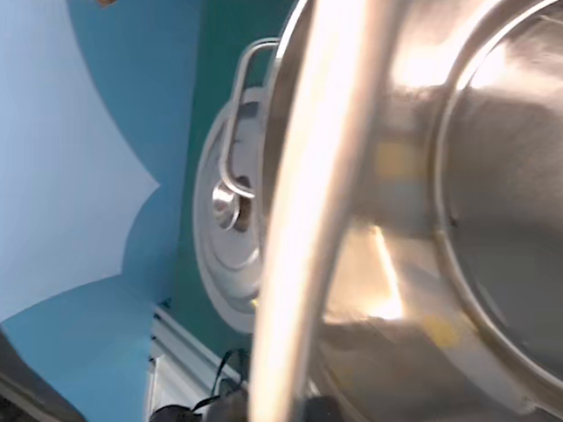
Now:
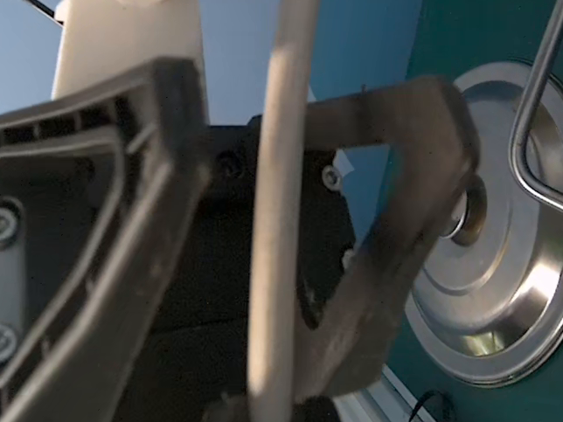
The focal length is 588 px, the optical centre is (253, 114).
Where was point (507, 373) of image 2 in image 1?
hidden
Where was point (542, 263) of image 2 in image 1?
hidden
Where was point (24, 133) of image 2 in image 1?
moved
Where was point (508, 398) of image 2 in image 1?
hidden
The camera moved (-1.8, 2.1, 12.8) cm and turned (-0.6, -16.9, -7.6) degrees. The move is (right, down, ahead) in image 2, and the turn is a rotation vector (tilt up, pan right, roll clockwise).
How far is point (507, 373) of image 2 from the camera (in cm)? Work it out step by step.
Match in image 1: hidden, so can't triangulate
Depth ≈ 44.2 cm
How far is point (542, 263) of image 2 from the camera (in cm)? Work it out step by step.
Match in image 1: hidden, so can't triangulate
Depth ≈ 42.7 cm
